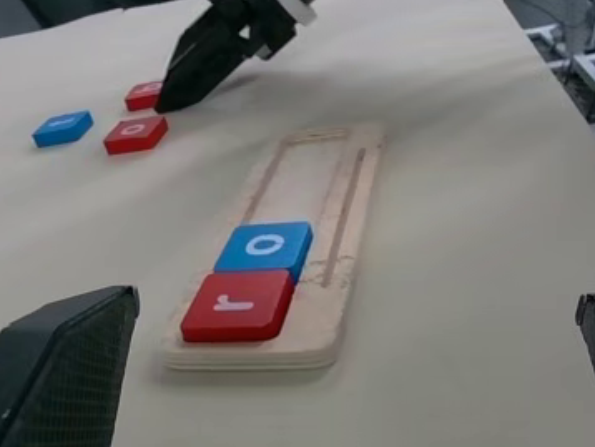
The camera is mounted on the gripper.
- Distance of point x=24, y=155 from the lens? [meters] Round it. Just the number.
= 0.41
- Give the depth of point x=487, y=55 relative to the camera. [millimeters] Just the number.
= 376
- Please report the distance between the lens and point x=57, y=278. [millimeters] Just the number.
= 273
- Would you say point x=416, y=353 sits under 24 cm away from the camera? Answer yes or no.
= yes
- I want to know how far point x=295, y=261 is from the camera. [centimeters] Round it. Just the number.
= 22
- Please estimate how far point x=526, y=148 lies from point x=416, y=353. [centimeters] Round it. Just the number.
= 13
